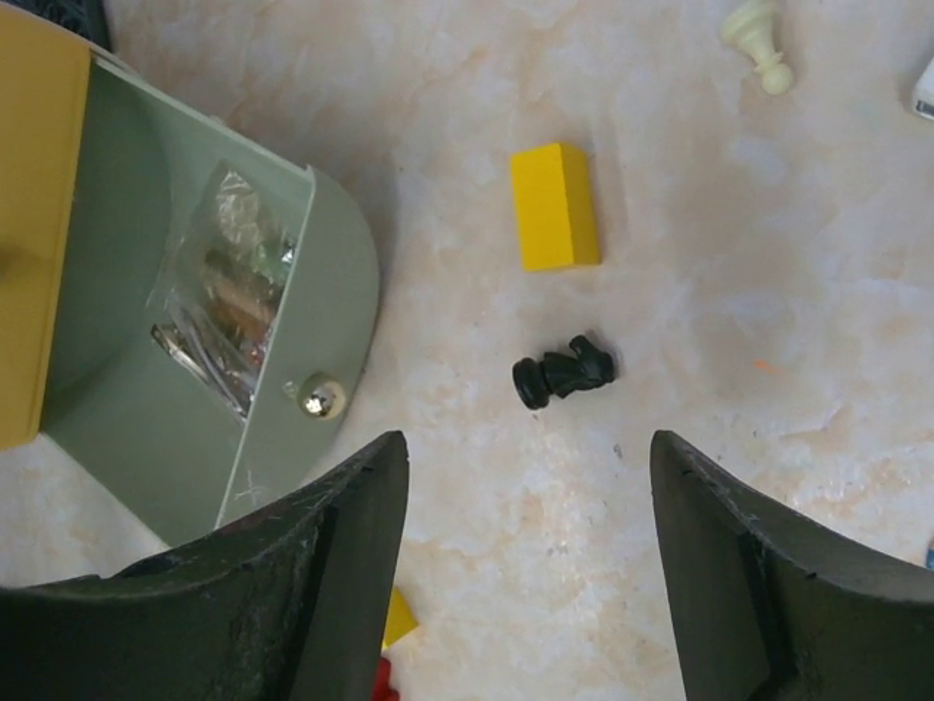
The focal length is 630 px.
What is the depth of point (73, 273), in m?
0.338
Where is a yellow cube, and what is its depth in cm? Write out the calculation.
Position in the image: (552, 189)
Endpoints: (546, 146), (562, 267)
Span in pixels = √((562 − 546)² + (267 − 146)²) = 122 px
True span ≈ 5.0 cm
Distance from the camera = focal length × true span / span in pixels = 630 × 5.0 / 122 = 25.8 cm
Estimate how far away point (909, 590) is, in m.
0.061
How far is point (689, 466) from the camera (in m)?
0.117
